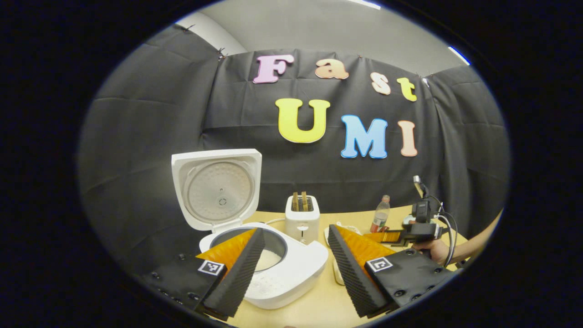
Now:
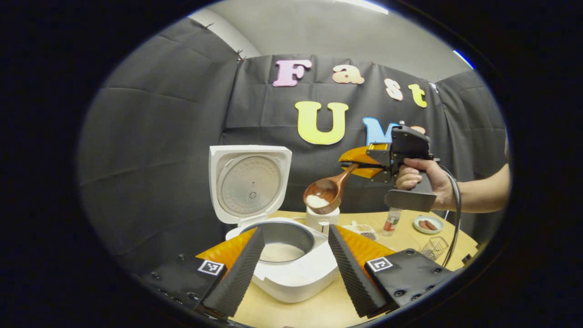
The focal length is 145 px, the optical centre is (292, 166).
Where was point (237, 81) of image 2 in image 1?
[216, 79]
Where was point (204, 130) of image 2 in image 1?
[182, 132]
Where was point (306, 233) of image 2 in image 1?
[280, 239]
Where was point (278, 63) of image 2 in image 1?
[260, 59]
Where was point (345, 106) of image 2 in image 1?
[327, 103]
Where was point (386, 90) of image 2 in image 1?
[372, 85]
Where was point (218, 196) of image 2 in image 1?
[186, 204]
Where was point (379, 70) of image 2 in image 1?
[366, 64]
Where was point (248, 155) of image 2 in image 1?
[212, 161]
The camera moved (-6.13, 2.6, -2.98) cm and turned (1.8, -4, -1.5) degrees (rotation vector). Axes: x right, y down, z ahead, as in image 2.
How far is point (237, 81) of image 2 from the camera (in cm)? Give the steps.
Same point in image 1: (216, 79)
Lens distortion: too large to triangulate
Depth ≈ 94.3 cm
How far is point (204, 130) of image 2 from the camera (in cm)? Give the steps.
Same point in image 1: (182, 132)
Lens distortion: too large to triangulate
Depth ≈ 79.0 cm
